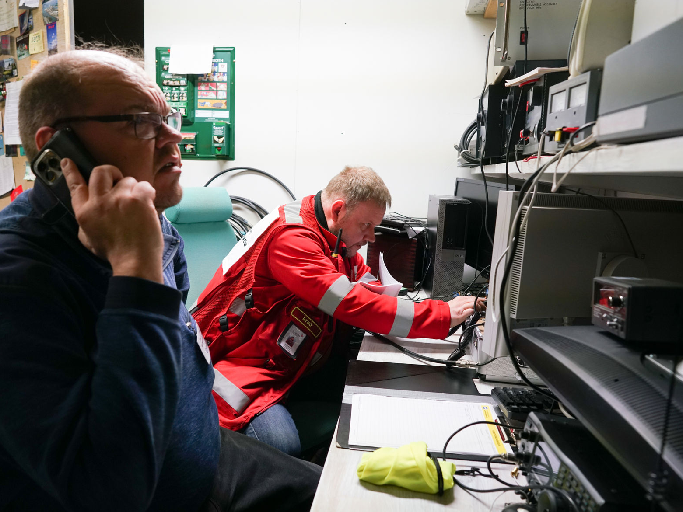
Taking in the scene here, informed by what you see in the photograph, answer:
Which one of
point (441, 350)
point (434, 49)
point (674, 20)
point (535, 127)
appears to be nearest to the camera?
point (674, 20)

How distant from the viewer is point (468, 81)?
2.72 meters

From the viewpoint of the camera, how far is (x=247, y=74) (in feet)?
9.26

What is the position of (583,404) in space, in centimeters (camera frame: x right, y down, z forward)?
(30, 19, 59)

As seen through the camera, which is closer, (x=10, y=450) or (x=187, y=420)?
(x=10, y=450)

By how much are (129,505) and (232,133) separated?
2550mm

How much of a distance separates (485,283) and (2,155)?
98.3 inches

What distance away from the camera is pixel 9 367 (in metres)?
0.58

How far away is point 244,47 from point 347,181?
1.60 m

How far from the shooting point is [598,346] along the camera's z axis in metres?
0.66

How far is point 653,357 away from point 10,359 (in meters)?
0.83

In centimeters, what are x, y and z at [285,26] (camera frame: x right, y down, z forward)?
(-34, -137, 278)

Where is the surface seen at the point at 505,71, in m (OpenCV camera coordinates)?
(0.62, -0.69, 1.78)

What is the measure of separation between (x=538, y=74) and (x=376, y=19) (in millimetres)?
1823

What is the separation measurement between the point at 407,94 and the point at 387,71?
0.17 metres

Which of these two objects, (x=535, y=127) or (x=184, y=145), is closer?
(x=535, y=127)

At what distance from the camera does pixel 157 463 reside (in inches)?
25.1

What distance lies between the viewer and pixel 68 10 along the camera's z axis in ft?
6.47

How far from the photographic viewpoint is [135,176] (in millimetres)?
832

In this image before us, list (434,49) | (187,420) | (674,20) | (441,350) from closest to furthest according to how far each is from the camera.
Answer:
(674,20), (187,420), (441,350), (434,49)

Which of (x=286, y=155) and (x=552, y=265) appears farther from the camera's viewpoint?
(x=286, y=155)

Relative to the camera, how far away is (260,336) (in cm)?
156

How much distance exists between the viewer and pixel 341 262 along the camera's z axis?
1.78 meters
